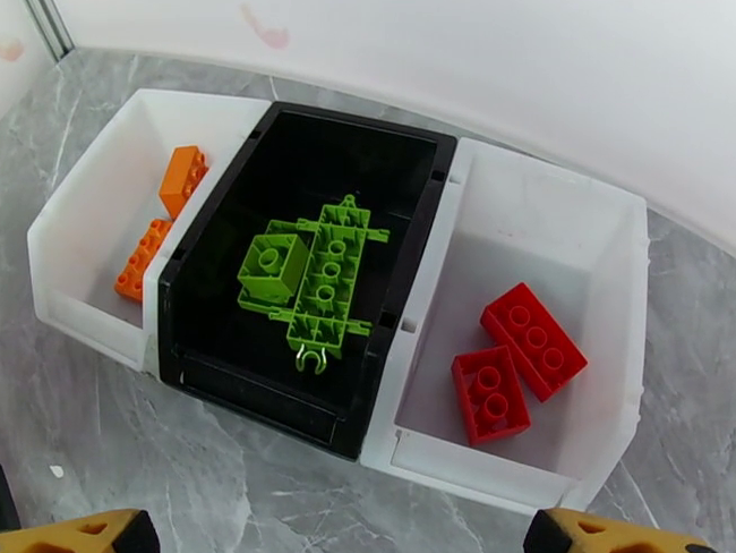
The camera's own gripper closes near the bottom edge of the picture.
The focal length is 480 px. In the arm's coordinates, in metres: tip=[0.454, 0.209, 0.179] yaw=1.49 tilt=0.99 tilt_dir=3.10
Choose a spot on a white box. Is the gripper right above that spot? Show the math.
White box: pixel (87, 230)
Spot straight below the gripper: (361, 545)
Error right in the picture ≈ -0.187 m
Error up in the picture ≈ 0.197 m
Picture right, in the arm's axes = (cos(yaw), sin(yaw)) = (cos(1.49), sin(1.49)) = (0.081, 0.997)
Picture up, in the arm's axes = (-sin(yaw), cos(yaw)) = (-0.997, 0.081)
Move = error right × picture right + error up × picture up = -0.187 × (0.081, 0.997) + 0.197 × (-0.997, 0.081) = (-0.212, -0.170) m
New position = tip + move = (0.454, 0.209) + (-0.212, -0.170) = (0.242, 0.039) m
Distance to move = √((-0.212)² + (-0.170)²) = 0.272 m
Lined up (within 0.02 m)? 0.272 ≥ 0.02, so no
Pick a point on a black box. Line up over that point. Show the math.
Black box: pixel (405, 163)
Spot straight below the gripper: (361, 545)
Error right in the picture ≈ 0.035 m
Error up in the picture ≈ 0.209 m
Picture right, in the arm's axes = (cos(yaw), sin(yaw)) = (cos(1.49), sin(1.49)) = (0.081, 0.997)
Picture up, in the arm's axes = (-sin(yaw), cos(yaw)) = (-0.997, 0.081)
Move = error right × picture right + error up × picture up = 0.035 × (0.081, 0.997) + 0.209 × (-0.997, 0.081) = (-0.206, 0.052) m
New position = tip + move = (0.454, 0.209) + (-0.206, 0.052) = (0.248, 0.261) m
Distance to move = √((-0.206)² + 0.052²) = 0.212 m
Already lined up (within 0.02 m)? 0.212 ≥ 0.02, so no
